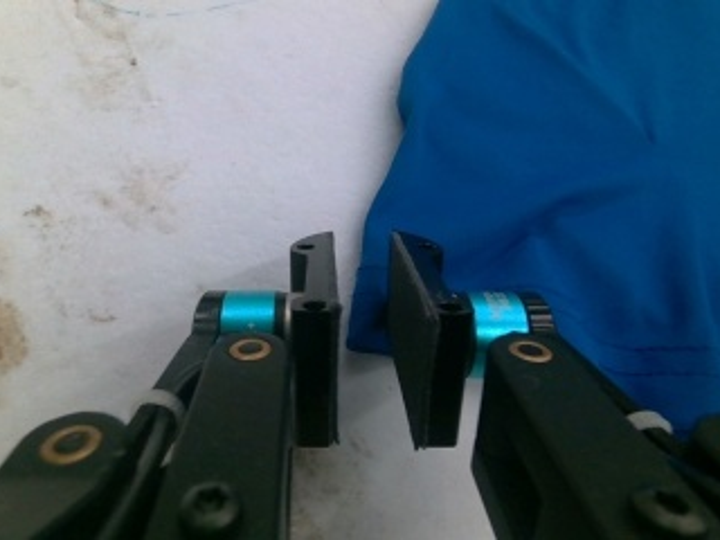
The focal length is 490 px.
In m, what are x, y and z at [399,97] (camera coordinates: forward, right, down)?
(0.152, 0.012, -0.053)

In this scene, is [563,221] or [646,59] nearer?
[563,221]

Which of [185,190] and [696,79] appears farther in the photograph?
[696,79]

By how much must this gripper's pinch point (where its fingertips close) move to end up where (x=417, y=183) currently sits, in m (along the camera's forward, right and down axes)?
(0.018, 0.014, -0.025)

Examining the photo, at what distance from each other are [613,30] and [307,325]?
0.605 ft

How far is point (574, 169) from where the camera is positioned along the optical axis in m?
0.152

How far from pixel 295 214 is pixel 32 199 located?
0.062 m

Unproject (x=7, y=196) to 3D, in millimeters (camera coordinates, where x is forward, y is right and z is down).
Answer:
(106, -82, -17)

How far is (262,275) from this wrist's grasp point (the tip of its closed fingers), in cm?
2.4

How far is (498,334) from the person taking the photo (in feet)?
0.278

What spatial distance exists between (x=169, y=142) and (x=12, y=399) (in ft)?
0.232

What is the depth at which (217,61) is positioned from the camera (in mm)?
141

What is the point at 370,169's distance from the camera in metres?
0.138

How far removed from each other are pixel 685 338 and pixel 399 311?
8.1cm

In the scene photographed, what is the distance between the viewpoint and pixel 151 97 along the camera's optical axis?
0.422 ft

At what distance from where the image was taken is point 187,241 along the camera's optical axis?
0.374 ft

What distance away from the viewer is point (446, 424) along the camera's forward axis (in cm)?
8.1

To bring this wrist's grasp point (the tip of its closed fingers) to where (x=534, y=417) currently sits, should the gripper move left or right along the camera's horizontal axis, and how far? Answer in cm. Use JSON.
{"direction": "right", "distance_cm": 2.1}

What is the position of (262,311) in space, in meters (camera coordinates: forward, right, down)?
(0.084, -0.017, 0.007)

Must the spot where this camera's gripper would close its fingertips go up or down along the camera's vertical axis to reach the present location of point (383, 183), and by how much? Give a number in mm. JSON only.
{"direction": "up", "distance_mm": 25}

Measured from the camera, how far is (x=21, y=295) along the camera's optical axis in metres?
0.098

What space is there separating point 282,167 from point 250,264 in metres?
0.030

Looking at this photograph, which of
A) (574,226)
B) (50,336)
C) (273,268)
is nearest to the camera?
(50,336)

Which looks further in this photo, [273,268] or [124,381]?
[273,268]

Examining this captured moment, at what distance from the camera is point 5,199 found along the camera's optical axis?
0.347ft

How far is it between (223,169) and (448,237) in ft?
0.197

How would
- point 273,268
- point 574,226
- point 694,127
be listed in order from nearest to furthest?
point 273,268, point 574,226, point 694,127
